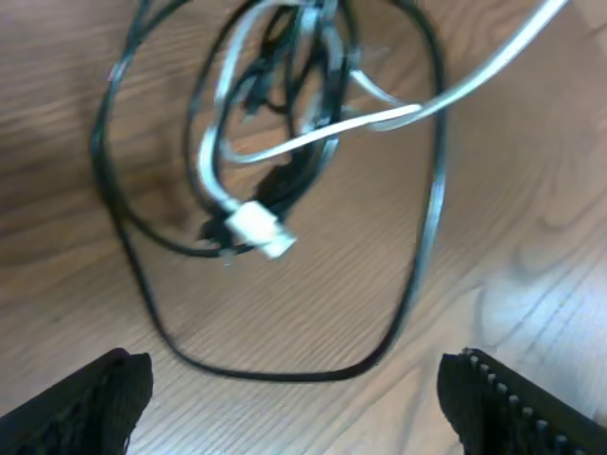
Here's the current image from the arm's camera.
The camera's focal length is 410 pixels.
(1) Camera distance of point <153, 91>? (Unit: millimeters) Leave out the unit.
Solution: 259
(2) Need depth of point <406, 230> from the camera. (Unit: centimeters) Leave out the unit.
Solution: 33.1
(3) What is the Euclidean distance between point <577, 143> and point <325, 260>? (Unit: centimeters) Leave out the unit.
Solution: 42.4
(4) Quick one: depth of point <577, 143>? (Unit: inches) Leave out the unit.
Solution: 20.4
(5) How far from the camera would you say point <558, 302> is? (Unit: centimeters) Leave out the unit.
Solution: 40.2
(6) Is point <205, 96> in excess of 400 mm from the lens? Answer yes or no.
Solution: no
